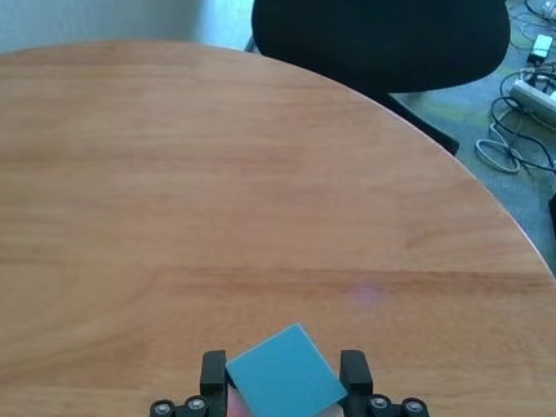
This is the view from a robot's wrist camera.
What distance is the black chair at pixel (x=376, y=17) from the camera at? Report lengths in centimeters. about 106.2 centimeters
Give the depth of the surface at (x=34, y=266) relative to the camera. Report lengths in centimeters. about 30.0 centimeters
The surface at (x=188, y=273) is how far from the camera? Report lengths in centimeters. about 30.1 centimeters
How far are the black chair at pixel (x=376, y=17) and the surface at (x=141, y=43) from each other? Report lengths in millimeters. about 736 millimeters
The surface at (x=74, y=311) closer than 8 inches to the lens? no
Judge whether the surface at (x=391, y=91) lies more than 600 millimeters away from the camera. yes
